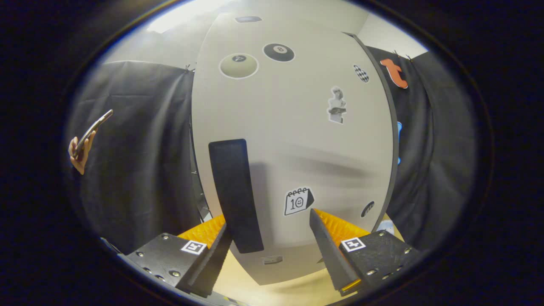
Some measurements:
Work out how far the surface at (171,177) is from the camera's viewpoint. 0.640 m.
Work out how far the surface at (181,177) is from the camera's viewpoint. 0.729 m.
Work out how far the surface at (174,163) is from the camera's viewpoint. 0.678 m.
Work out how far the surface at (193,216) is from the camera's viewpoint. 0.786 m.
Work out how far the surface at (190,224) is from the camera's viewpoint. 0.739 m.
